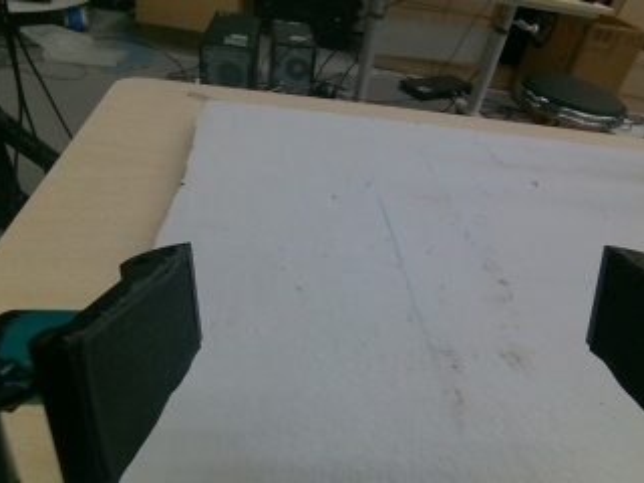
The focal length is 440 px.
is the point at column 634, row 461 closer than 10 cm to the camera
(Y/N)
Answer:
N
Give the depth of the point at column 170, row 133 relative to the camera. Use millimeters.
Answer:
370 mm
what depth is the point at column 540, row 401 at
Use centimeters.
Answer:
19.4 cm
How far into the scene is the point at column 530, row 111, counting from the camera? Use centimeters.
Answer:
124.4 cm
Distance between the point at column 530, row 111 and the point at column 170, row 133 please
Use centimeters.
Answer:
118.1 cm
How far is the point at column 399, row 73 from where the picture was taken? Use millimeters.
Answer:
2470 mm
